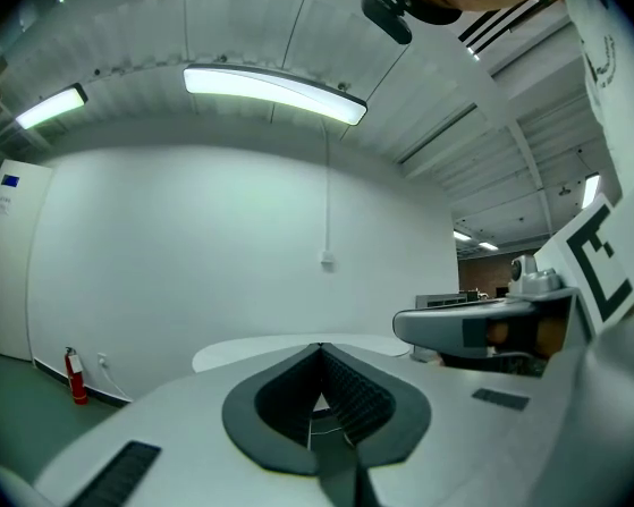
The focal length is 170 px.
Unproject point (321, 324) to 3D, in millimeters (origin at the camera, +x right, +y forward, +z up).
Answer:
(34, 1201, -529)

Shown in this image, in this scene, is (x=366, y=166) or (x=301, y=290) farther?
(x=366, y=166)

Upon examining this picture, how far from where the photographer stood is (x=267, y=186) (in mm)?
1250

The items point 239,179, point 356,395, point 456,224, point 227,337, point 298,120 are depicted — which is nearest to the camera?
point 356,395

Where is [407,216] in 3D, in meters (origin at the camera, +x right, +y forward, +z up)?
(0.964, 1.684, 0.405)

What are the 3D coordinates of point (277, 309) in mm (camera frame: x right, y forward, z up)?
(-274, 1124, -383)

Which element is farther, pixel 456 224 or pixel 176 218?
pixel 456 224

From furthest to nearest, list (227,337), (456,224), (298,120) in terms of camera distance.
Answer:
(456,224) → (298,120) → (227,337)

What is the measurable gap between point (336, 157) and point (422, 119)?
87.5cm

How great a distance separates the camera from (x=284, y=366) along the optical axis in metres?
0.076

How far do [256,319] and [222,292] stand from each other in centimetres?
29.2

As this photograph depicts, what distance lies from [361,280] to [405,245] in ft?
2.121

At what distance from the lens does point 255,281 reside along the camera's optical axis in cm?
111.2

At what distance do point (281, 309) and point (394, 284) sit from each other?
3.340 feet

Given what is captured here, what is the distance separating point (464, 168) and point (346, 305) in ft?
7.304

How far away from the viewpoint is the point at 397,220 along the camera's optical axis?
161.7 cm

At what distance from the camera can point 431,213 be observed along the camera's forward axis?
185.1 centimetres

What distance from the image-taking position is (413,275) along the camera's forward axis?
5.169 feet

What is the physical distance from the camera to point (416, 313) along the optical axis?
0.117 meters

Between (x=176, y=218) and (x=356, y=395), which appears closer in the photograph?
(x=356, y=395)

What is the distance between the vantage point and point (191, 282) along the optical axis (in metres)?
0.972

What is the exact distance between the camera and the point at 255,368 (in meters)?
0.069

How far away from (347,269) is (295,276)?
0.424 metres
